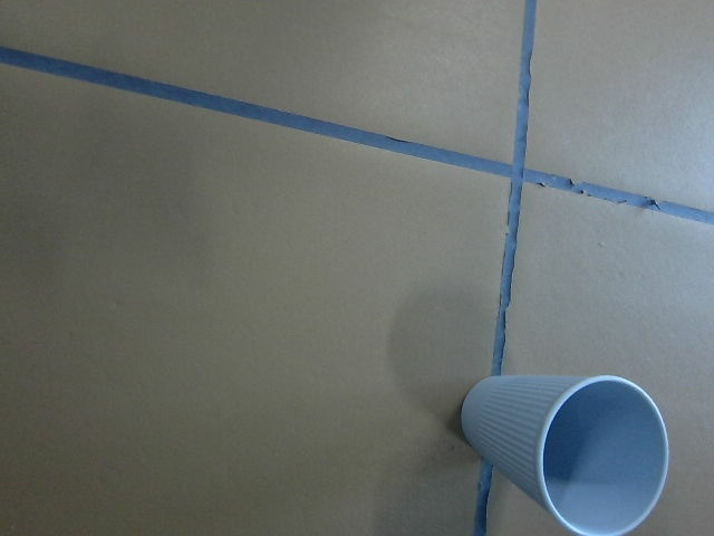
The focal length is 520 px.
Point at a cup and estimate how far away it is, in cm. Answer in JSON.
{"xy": [581, 443], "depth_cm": 32.6}
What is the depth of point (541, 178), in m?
0.392
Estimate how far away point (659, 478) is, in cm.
27.9
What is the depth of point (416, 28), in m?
0.371
